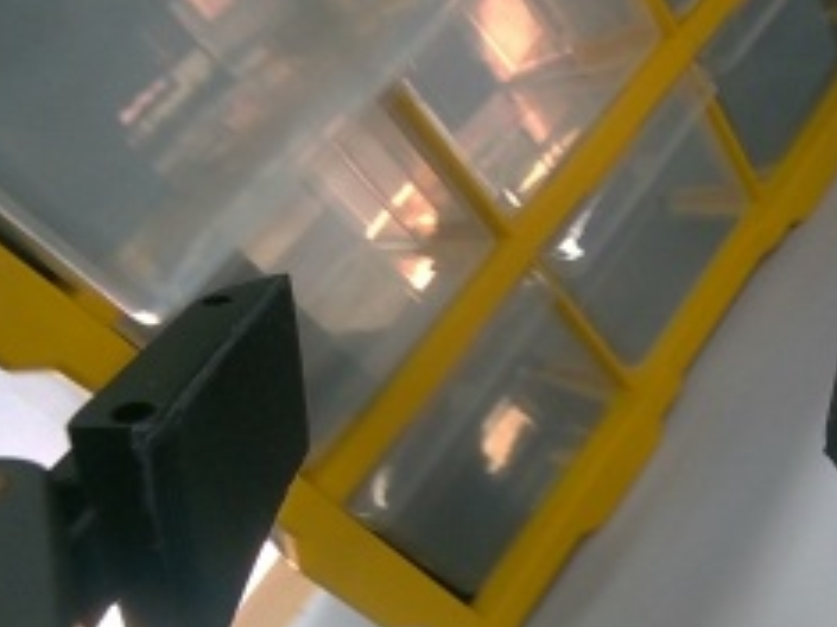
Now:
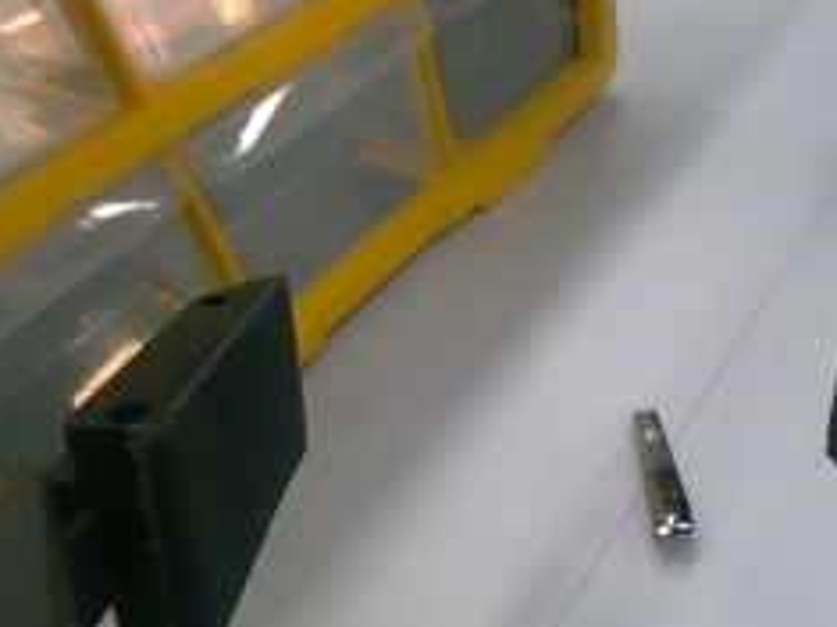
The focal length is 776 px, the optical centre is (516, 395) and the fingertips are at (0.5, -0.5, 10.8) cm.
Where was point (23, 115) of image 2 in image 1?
[426, 267]
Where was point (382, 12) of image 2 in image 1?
[669, 91]
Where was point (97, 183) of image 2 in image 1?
[493, 305]
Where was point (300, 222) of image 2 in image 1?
[634, 284]
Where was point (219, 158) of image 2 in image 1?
[571, 257]
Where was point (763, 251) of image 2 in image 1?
out of view
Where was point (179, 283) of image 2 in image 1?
[558, 363]
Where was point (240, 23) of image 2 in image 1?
[553, 139]
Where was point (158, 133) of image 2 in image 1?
[524, 253]
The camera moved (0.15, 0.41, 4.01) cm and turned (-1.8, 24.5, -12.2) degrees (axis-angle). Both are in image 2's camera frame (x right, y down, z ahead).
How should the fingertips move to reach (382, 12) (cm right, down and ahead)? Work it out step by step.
In image 1: (669, 91)
Lens distortion: small
Without the rotation = (669, 91) rotated by (1.8, -24.5, 12.2) degrees = (399, 69)
Disparity in y = 69 − 12 = 57 px
Pixels from centre = 69 − 395 = -326 px
Depth = (focal length × move down − pixels from centre × move ahead) ÷ disparity = (776 × 0.41 − (-326) × 4.01) ÷ 57 = (318.16 − (-1307.26)) ÷ 57 = 1625.42 ÷ 57 = 28.5 cm
Right of the camera = (x − centre x) × depth ÷ focal length = (382 − 516) × 28.5 ÷ 776 = -4.9 cm
Down from the camera = (y − centre y) × depth ÷ focal length = (12 − 395) × 28.5 ÷ 776 = -14.1 cm
From the fingertips = (right, down, depth) − fingertips = (-4.9, -14.1, 28.5) − (0.5, -0.5, 10.8) = (-5.4, -13.6, 17.7) cm
Between the fingers? no
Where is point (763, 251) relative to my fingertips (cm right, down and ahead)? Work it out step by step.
In image 1: out of view, so can't triangulate
Depth by eye ≈ 33.2 cm
Right of the camera = (x − centre x) × depth ÷ focal length = (763 − 516) × 33.2 ÷ 776 = 10.6 cm
Down from the camera = (y − centre y) × depth ÷ focal length = (251 − 395) × 33.2 ÷ 776 = -6.2 cm
From the fingertips = (right, down, depth) − fingertips = (10.6, -6.2, 33.2) − (0.5, -0.5, 10.8) = (10.1, -5.7, 22.4) cm
Between the fingers? no
